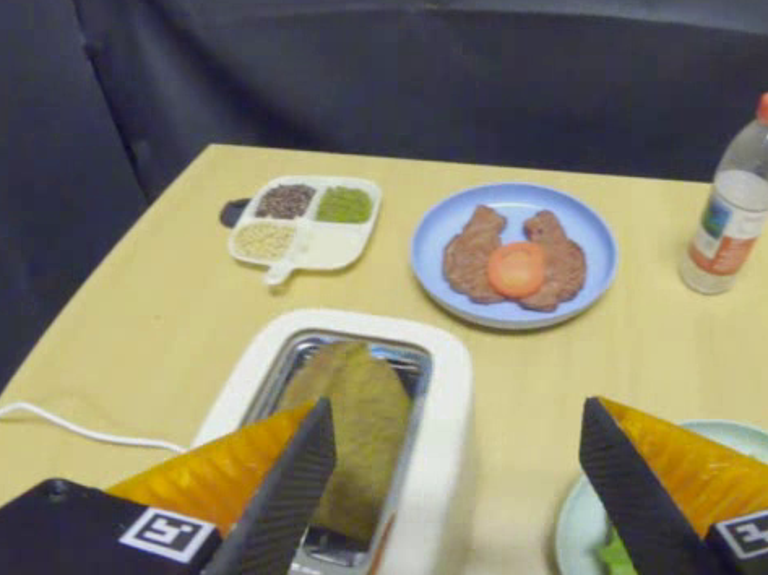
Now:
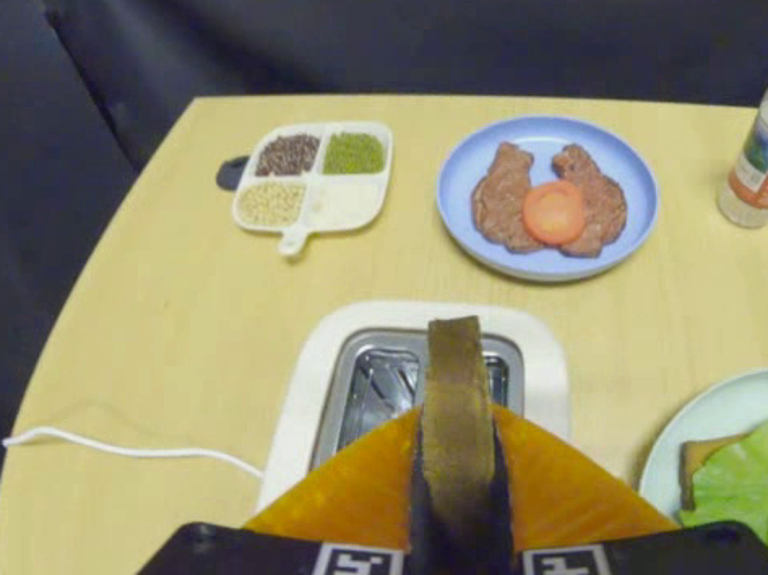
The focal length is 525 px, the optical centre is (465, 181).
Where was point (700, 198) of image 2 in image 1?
[662, 266]
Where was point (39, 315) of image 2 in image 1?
[38, 323]
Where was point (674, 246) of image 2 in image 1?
[629, 306]
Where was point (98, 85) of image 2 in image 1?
[124, 121]
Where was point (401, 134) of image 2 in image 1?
[389, 192]
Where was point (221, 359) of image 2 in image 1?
[196, 369]
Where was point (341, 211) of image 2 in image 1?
[325, 253]
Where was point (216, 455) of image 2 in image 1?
[172, 447]
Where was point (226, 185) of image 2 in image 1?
[226, 222]
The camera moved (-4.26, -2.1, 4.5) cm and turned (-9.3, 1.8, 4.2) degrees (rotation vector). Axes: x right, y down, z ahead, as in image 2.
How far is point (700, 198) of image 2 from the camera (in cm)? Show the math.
Same point in image 1: (662, 266)
Lens distortion: too large to triangulate
Depth by eye ≈ 49.6 cm
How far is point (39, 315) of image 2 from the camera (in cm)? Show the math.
Same point in image 1: (38, 323)
Lens distortion: too large to triangulate
Depth by eye ≈ 57.6 cm
